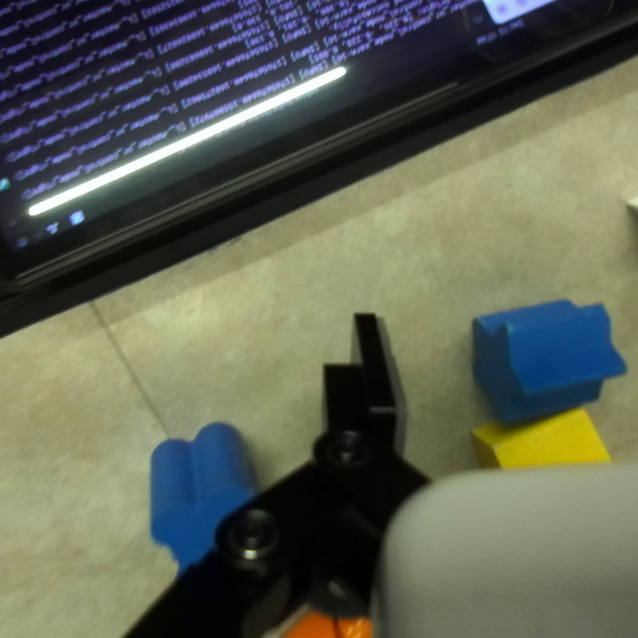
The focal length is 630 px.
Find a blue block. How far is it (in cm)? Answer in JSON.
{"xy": [544, 354], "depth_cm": 22.8}
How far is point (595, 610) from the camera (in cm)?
6.4
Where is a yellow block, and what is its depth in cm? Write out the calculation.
Pixel: (540, 443)
Edges: (473, 442), (598, 434)
Size in the image = sqrt((598 - 473)^2 + (442 - 434)^2) = 125 px
Actual size ≈ 4.8 cm
Depth = focal length * actual size / size in the image = 630 * 4.8 / 125 = 24.2 cm
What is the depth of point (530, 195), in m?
0.24
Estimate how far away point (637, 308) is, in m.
0.27
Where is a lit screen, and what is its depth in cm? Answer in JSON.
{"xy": [195, 118], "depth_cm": 19.6}
